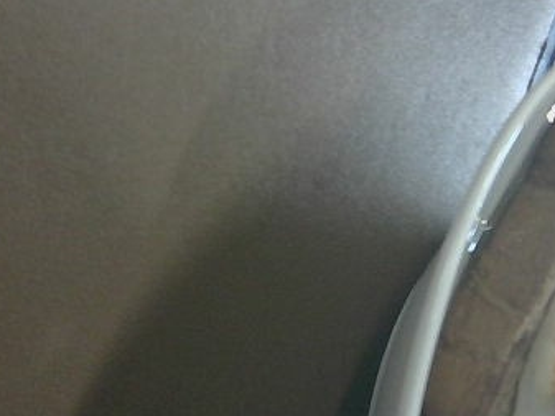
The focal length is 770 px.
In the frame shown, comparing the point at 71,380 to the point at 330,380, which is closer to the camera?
the point at 71,380

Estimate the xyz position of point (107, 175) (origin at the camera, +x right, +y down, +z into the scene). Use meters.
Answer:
(-0.029, -0.006, 0.135)

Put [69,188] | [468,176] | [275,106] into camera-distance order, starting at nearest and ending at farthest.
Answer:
[69,188], [275,106], [468,176]

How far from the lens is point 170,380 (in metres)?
0.15

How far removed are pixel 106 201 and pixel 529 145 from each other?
3.52 inches

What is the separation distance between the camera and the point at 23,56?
0.12 metres

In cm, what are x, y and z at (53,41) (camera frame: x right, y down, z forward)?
(-3.6, -2.7, 12.4)

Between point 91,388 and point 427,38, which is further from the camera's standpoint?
point 427,38

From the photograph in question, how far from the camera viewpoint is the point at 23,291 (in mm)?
128

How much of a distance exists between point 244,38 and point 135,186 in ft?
0.12

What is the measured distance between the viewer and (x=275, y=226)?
164mm

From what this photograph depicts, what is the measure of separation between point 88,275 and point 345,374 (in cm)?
7.7

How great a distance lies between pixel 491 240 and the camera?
16.0 cm

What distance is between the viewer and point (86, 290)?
0.14 meters

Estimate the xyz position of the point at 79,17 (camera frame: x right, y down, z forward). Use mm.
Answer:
(-32, -31, 127)

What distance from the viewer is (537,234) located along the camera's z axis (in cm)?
15.8

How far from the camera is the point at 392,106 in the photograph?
0.603 feet

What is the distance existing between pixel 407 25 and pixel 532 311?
7.4cm

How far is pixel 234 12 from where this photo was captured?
0.15 meters

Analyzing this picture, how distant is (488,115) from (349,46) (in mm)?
63

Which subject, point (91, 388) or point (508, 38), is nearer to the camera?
point (91, 388)

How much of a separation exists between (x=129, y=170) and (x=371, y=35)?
6.9 centimetres

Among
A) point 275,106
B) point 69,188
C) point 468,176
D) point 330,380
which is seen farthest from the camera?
point 468,176
